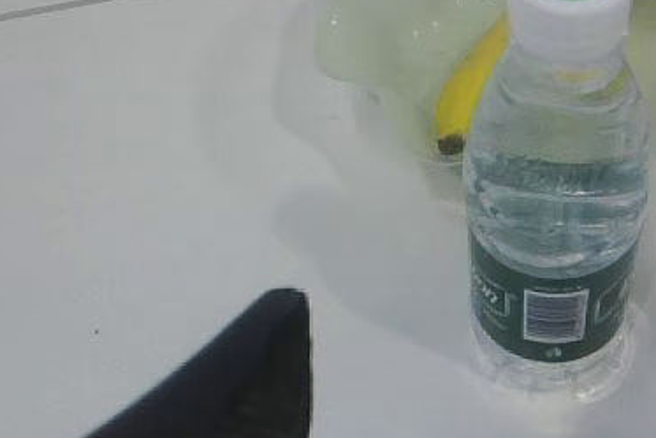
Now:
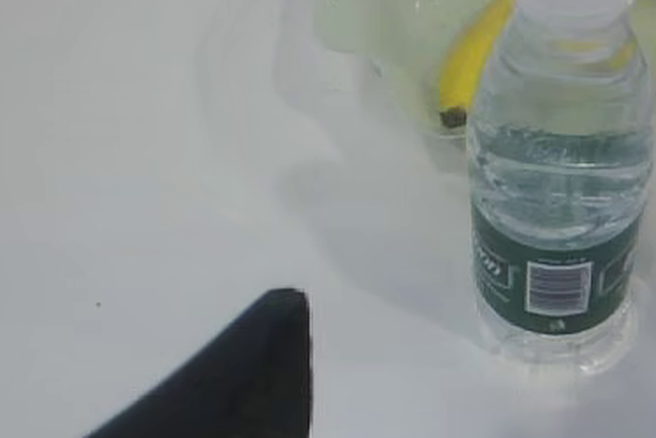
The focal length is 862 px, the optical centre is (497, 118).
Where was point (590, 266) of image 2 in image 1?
[586, 294]
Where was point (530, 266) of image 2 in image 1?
[527, 294]
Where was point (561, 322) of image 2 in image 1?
[558, 350]
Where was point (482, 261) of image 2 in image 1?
[479, 288]
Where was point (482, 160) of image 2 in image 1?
[479, 188]
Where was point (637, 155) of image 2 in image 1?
[632, 183]
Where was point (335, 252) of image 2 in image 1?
[332, 279]
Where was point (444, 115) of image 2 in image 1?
[441, 142]
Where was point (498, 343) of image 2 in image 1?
[495, 371]
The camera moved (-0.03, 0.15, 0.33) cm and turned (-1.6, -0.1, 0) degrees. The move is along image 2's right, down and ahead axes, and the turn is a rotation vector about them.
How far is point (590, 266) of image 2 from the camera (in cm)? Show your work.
In image 1: (586, 294)
Lens distortion: small
With the camera's turn undone = (586, 294) rotated by (1.6, 0.1, 0) degrees = (587, 269)
Shift in x = 587 - 590 = -3 px, too small to triangulate
Depth by eye ~ 27.5 cm
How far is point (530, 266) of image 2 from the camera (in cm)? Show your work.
In image 1: (527, 294)
Lens distortion: small
With the camera's turn undone = (527, 294) rotated by (1.6, 0.1, 0) degrees = (528, 269)
Shift in y = 269 - 266 = 3 px, too small to triangulate
Depth by eye ~ 27.5 cm
